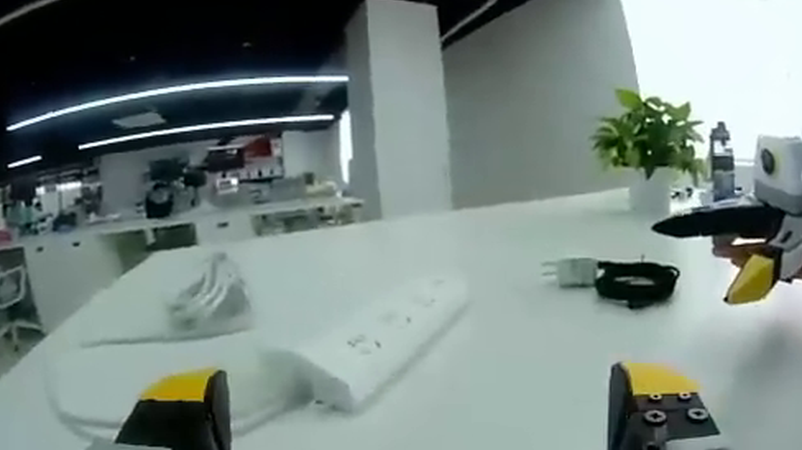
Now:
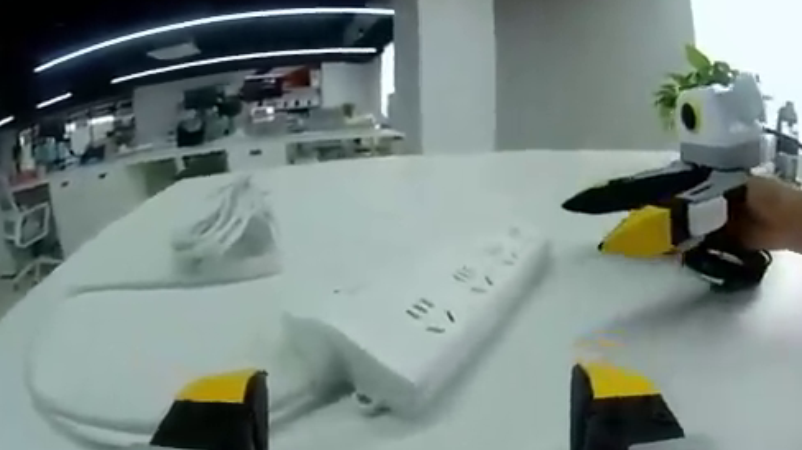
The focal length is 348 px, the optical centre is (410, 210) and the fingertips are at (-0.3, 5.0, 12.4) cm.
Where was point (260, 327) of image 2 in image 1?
[241, 364]
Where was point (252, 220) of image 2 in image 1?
[231, 287]
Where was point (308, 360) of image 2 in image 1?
[279, 381]
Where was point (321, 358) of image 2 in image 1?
[287, 378]
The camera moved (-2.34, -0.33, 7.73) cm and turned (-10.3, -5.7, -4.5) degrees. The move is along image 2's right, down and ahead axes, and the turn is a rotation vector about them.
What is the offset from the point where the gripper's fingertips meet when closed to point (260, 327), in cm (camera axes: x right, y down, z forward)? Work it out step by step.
Same point in image 1: (241, 364)
Lens distortion: too large to triangulate
Depth: about 19.8 cm
Right of the camera: about -9.5 cm
Down from the camera: about 7.5 cm
From the fingertips = (right, down, depth) - fingertips = (-9.5, 7.5, 19.8) - (-0.3, 5.0, 12.4) = (-9.2, 2.5, 7.4) cm
Between the fingers? no
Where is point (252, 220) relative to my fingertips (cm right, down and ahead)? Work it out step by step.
Same point in image 1: (231, 287)
Lens distortion: too large to triangulate
Depth: about 29.9 cm
Right of the camera: about -14.6 cm
Down from the camera: about 1.0 cm
From the fingertips = (right, down, depth) - fingertips = (-14.6, 1.0, 29.9) - (-0.3, 5.0, 12.4) = (-14.3, -4.0, 17.5) cm
Between the fingers? no
